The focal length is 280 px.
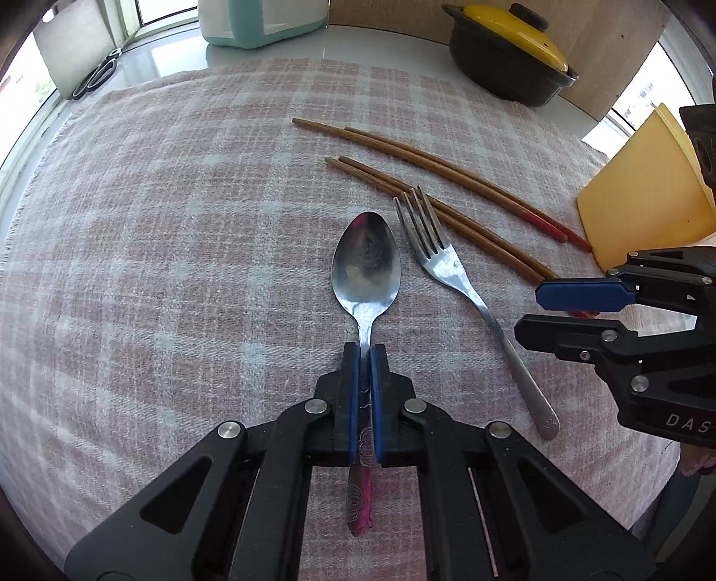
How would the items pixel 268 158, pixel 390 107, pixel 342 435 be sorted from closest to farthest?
pixel 342 435 → pixel 268 158 → pixel 390 107

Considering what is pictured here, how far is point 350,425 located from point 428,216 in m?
0.12

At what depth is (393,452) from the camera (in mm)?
66

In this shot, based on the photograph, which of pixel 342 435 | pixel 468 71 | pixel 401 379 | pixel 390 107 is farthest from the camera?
pixel 468 71

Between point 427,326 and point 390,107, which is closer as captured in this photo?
point 427,326

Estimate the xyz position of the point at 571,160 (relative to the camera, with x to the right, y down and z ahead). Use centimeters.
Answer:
(24.0, -13.7, 21.9)

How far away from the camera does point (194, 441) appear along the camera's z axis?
100 mm

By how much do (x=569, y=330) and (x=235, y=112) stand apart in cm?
25.1

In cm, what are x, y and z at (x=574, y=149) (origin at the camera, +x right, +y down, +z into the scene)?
(26.8, -16.6, 23.4)

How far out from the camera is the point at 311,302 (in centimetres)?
13.2

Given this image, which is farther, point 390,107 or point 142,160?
point 390,107

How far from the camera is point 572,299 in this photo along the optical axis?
0.11m

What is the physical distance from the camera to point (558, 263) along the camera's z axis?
6.52 inches

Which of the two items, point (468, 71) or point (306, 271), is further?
point (468, 71)

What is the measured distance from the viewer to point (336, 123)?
0.570 ft

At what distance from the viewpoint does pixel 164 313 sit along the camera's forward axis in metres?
0.12

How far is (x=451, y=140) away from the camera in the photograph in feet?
0.61

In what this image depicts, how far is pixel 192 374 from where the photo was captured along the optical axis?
0.11 m

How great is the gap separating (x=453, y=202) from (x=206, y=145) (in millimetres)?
172

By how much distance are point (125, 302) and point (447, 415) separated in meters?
0.17

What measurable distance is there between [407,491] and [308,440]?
82 millimetres

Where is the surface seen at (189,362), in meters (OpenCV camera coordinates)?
(-0.083, 0.039, 0.112)

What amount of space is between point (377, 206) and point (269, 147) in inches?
3.26
